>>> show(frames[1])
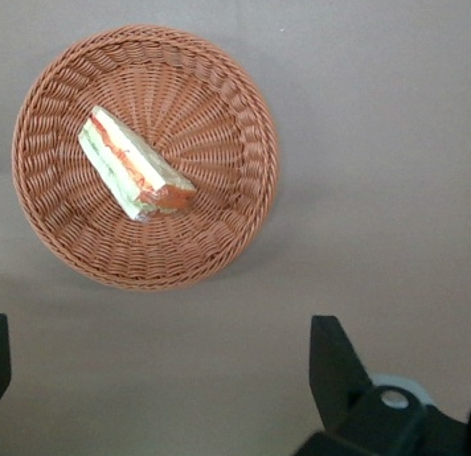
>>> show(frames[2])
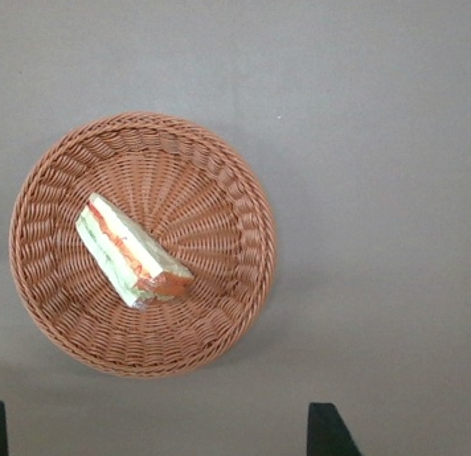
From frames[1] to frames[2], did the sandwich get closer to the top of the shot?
no
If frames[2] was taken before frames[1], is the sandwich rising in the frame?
yes
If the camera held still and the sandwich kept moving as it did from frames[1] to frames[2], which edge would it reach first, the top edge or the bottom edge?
the bottom edge
